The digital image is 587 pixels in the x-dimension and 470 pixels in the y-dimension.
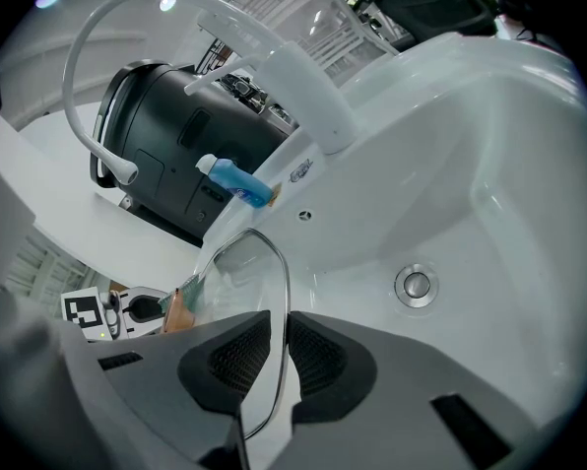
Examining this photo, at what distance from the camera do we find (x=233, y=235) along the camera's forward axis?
0.279 m

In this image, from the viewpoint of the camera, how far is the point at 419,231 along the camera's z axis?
18.0 centimetres

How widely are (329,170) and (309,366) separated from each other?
173 millimetres

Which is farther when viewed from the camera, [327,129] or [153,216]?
[153,216]

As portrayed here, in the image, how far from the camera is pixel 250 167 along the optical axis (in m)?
0.449

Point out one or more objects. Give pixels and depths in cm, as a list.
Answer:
- drain (416, 285): 16.8 cm

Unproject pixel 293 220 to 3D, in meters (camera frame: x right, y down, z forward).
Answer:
(0.001, -0.021, 0.208)

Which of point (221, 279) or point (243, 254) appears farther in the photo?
point (221, 279)

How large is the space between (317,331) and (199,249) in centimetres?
64.7

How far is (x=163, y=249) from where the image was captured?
451 millimetres

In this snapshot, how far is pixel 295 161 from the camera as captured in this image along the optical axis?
0.700 ft

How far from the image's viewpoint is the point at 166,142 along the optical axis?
12.61 inches

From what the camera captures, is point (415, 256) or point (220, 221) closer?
point (415, 256)

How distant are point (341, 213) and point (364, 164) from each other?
68 millimetres

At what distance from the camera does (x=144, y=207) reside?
1.429ft

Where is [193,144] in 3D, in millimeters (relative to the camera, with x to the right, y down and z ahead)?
(-298, -277, 353)

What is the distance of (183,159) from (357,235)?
20.44 inches

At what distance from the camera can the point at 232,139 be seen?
0.386 m
